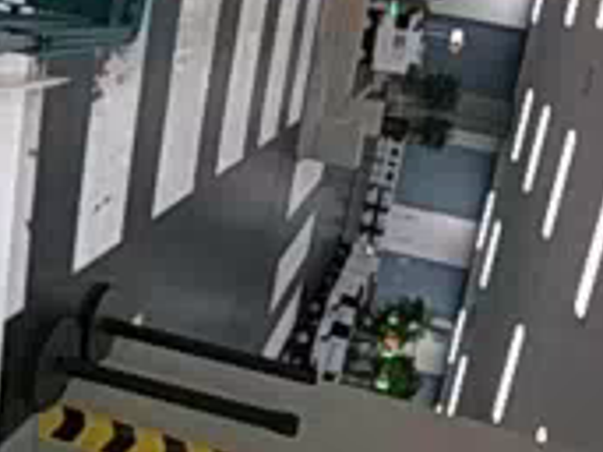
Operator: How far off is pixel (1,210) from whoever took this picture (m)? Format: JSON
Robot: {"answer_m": 0.67}
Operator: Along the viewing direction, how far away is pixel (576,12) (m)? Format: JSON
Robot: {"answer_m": 9.68}
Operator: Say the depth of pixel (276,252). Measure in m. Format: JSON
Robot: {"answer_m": 7.01}
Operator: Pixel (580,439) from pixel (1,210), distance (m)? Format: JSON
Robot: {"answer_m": 5.85}
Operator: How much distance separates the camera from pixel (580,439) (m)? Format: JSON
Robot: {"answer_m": 5.81}
